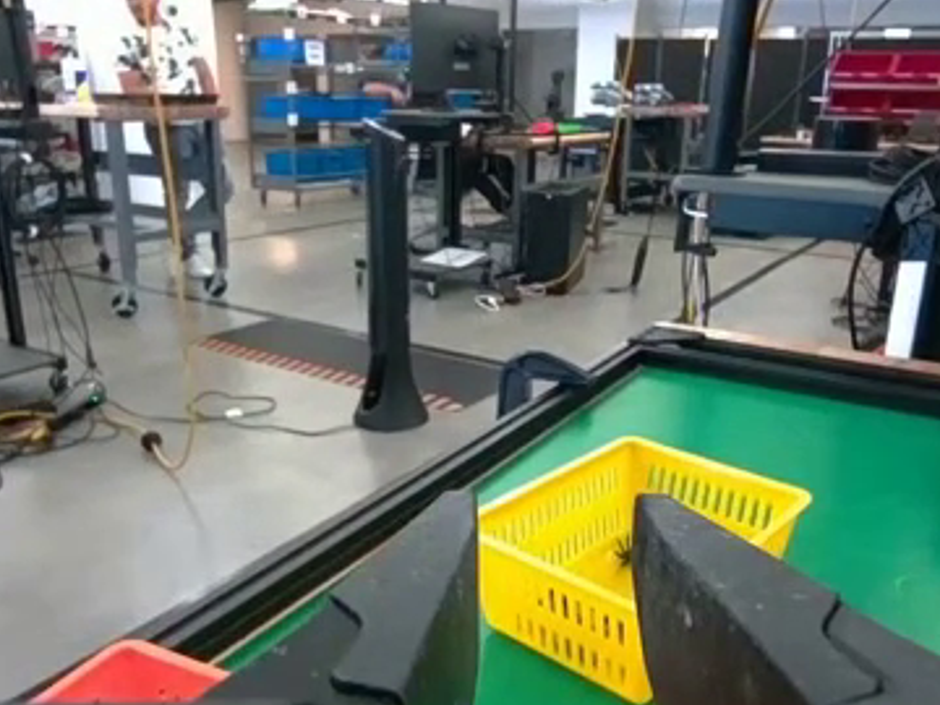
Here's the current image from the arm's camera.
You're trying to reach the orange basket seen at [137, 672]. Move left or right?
Left
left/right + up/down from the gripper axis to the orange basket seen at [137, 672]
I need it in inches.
5.2 in left, 5.5 in down
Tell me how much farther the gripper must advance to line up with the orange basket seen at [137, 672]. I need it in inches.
5.7 in
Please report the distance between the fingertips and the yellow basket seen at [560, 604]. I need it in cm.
25.7 cm
